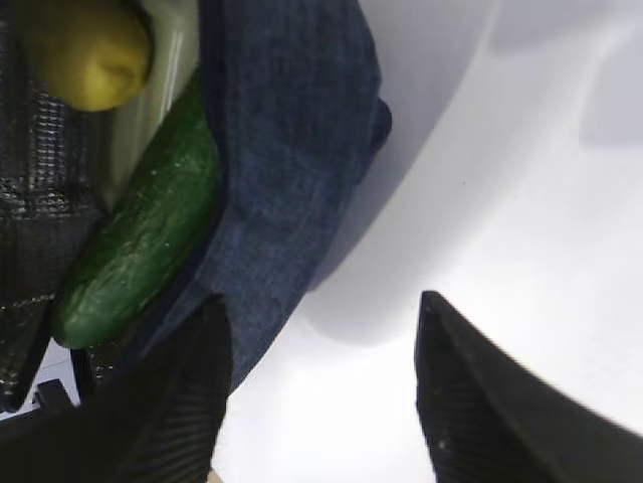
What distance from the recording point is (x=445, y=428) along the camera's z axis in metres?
0.095

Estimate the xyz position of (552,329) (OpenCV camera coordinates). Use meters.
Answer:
(0.081, 0.038, 0.177)

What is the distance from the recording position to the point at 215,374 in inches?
4.07

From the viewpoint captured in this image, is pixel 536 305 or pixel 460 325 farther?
pixel 536 305

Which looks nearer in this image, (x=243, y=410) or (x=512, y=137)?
(x=512, y=137)

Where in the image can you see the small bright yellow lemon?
(86,56)

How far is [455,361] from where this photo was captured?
0.088 meters

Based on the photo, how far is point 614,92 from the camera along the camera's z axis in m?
0.156

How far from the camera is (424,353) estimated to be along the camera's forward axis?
107mm

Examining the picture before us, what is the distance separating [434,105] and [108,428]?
17.1 cm

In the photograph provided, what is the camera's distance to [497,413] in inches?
2.80

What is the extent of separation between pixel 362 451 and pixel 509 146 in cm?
16.6

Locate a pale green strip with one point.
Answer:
(150, 112)

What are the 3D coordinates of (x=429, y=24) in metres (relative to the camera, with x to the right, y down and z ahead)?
(0.042, -0.079, 0.198)

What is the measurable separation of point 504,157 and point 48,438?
0.547 feet

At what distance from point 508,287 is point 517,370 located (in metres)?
0.109

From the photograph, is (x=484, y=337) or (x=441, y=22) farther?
(x=441, y=22)

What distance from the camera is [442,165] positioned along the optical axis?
7.97 inches

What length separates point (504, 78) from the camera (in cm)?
18.1
